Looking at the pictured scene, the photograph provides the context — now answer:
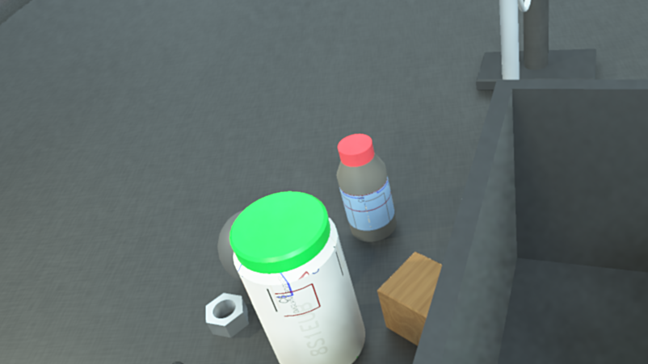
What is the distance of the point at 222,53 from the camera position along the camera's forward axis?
0.968 metres

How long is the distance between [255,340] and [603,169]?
0.993 feet

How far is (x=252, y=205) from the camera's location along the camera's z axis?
16.83 inches

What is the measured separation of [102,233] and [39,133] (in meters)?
0.310

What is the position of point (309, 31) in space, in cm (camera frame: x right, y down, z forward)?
(-2.2, -24.0, 96.2)

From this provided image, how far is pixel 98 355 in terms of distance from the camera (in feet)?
1.746

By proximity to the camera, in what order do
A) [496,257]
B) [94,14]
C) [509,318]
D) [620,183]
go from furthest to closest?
[94,14], [509,318], [620,183], [496,257]

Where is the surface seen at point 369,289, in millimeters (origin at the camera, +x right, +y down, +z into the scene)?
(40, 93, 522)

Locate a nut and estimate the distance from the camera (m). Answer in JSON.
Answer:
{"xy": [224, 308], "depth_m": 0.533}

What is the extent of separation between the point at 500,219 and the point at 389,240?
0.175 metres

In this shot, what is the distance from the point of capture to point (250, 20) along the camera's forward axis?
1049 millimetres

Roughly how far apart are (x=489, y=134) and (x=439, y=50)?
47.5 cm

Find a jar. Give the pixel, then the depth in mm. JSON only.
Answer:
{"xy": [299, 283], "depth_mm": 392}

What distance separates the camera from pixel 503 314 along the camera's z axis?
1.480 feet

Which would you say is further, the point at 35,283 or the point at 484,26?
the point at 484,26

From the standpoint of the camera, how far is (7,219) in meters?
0.733

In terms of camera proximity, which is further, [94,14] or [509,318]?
[94,14]

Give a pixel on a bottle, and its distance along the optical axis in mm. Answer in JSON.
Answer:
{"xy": [365, 190], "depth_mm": 527}

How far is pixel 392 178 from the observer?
0.631m

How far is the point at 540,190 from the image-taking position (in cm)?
45.5
